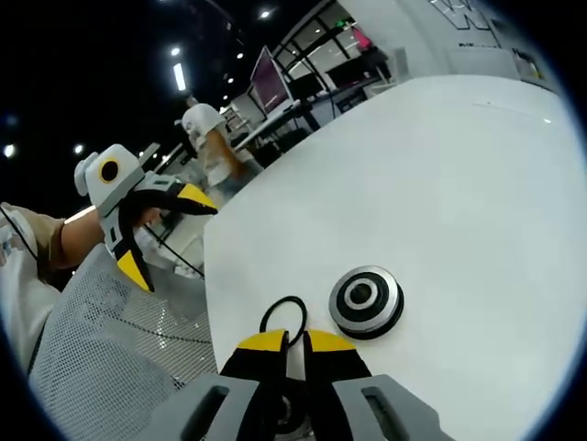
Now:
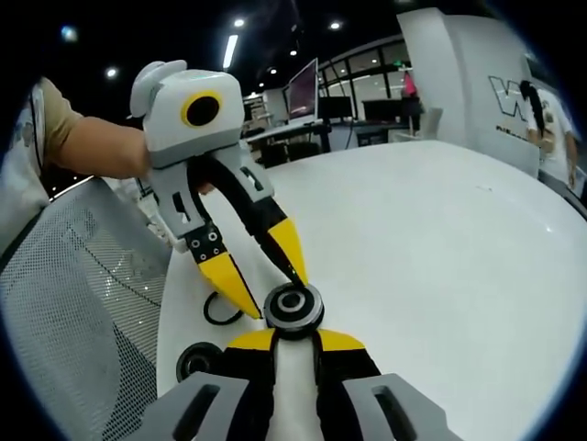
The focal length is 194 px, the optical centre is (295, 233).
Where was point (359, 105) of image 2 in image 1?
[325, 76]
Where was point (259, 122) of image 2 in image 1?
[239, 131]
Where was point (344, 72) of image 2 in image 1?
[295, 52]
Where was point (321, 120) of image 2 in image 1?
[298, 101]
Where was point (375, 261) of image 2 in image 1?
[419, 215]
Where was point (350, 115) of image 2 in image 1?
[321, 89]
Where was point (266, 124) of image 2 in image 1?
[247, 129]
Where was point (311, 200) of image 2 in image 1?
[324, 180]
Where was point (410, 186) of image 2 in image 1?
[414, 129]
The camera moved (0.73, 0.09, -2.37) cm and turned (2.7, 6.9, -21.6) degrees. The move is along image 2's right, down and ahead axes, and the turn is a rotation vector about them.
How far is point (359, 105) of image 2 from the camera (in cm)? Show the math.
Same point in image 1: (325, 76)
Lens distortion: too large to triangulate
Estimated depth ≈ 286.4 cm
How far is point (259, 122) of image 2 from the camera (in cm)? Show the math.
Same point in image 1: (239, 131)
Lens distortion: too large to triangulate
Estimated depth ≈ 330.4 cm
